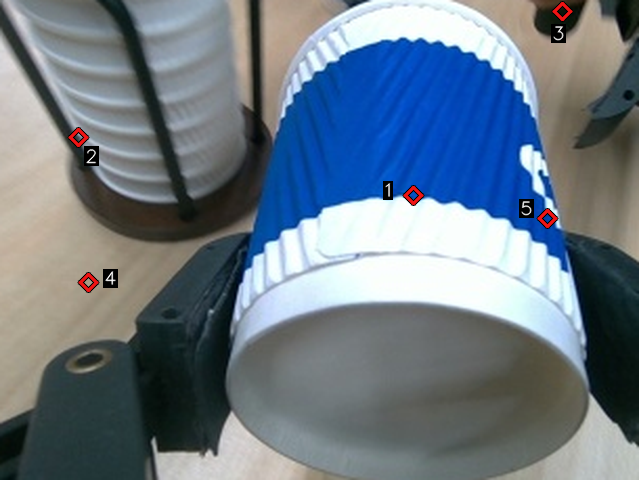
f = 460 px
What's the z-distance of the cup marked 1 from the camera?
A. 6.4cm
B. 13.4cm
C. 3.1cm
A
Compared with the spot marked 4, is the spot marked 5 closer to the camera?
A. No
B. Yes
B
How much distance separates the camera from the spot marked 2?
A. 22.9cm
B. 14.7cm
A
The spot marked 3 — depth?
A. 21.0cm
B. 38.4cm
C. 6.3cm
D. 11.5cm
A
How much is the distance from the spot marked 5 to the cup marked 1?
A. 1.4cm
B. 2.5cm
B
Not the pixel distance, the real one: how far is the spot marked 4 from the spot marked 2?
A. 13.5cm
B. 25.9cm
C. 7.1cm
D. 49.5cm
C
